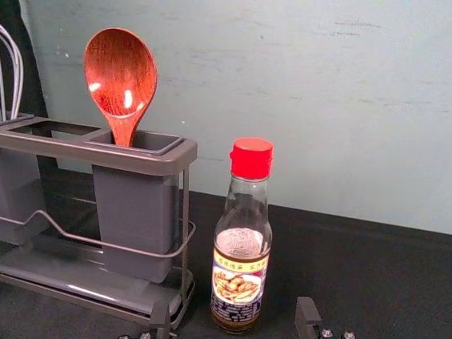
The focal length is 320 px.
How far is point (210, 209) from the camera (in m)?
0.488
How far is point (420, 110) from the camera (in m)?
0.670
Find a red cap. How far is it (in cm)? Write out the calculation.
Pixel: (252, 152)
Edges: (231, 158), (271, 158)
Span in the image = 271 − 231 = 40 px
True span ≈ 2.8 cm
Distance = focal length × true span / span in the image = 320 × 2.8 / 40 = 22.4 cm
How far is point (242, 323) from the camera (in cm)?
27.5
